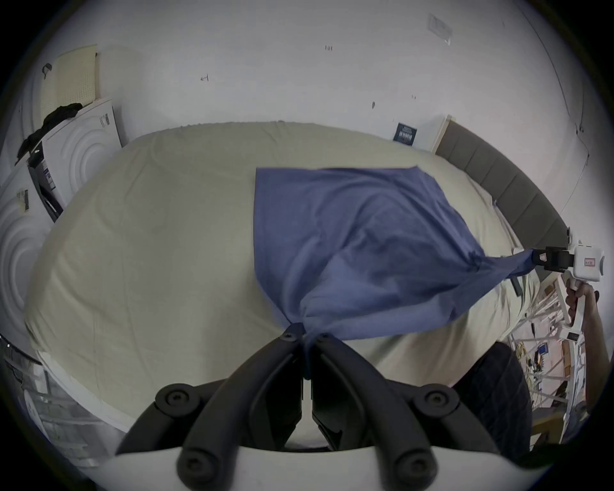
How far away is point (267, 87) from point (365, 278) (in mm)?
1042

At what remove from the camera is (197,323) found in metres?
0.196

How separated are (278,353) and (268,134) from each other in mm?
750

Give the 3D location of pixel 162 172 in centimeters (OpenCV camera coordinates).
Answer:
(-40.9, -21.1, 38.1)

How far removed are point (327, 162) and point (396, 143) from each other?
72.1 cm

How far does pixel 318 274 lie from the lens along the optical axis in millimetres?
267

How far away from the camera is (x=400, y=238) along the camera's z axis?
0.339 m

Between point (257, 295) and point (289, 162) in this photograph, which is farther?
point (289, 162)

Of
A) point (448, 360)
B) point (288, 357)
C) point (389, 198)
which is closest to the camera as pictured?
point (288, 357)

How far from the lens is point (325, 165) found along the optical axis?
19.34 inches

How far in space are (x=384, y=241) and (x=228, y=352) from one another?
1.037 feet

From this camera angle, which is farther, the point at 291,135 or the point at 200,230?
the point at 291,135

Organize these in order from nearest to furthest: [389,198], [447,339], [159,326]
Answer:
[159,326]
[447,339]
[389,198]

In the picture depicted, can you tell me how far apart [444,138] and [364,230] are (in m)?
1.279

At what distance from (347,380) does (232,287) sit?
0.216 metres

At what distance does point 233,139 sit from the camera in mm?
563

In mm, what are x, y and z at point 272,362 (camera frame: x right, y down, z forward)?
(-15, 50, 67)

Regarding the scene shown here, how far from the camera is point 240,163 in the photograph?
0.439 m

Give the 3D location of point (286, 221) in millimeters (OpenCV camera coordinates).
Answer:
(-37, -45, 326)

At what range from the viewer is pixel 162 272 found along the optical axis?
0.225 meters

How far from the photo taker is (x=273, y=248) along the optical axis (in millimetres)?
286

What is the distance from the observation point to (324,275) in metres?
0.262

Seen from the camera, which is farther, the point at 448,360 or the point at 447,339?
the point at 447,339
